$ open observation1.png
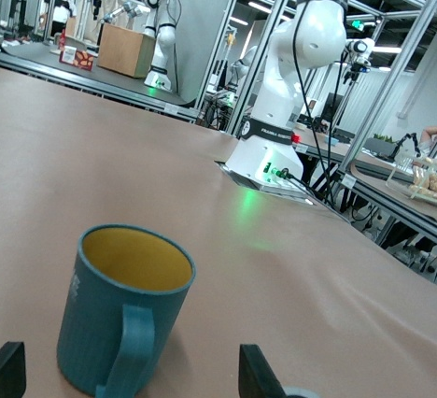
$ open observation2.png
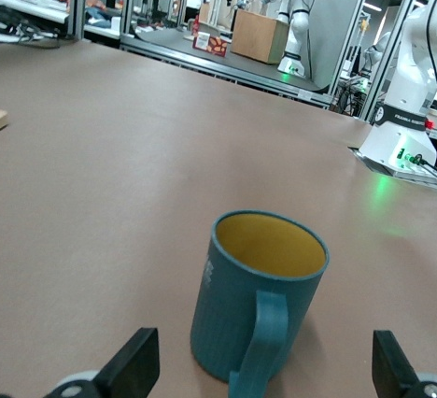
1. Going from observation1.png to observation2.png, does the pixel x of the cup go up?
yes
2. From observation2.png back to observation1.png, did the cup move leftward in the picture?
yes
